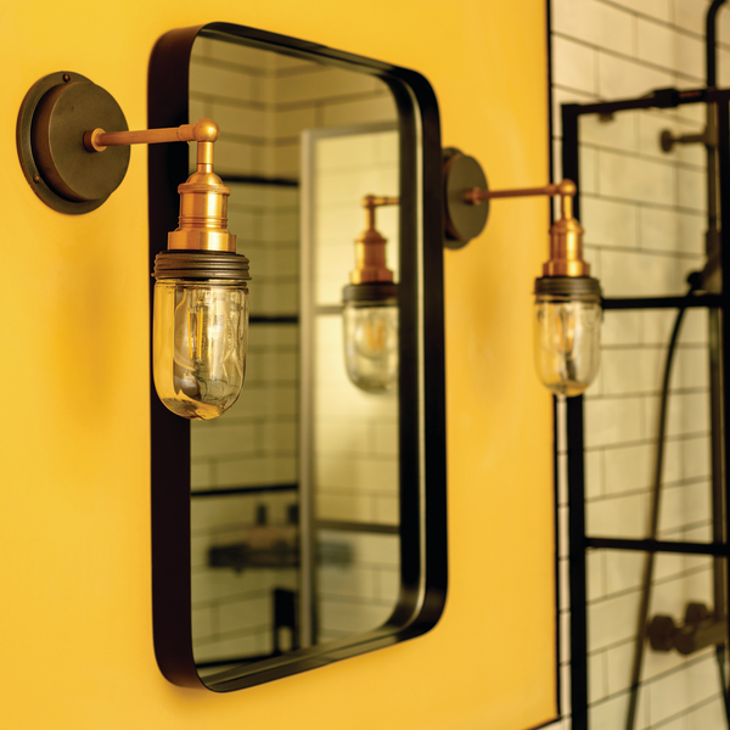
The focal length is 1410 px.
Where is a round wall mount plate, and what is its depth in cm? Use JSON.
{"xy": [65, 142], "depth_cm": 109.8}
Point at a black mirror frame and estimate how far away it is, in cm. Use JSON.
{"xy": [410, 378], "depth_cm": 144.6}
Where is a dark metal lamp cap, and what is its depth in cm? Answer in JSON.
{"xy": [201, 265], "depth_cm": 106.9}
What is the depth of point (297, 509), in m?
1.75
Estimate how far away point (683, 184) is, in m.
1.72
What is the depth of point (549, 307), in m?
1.44
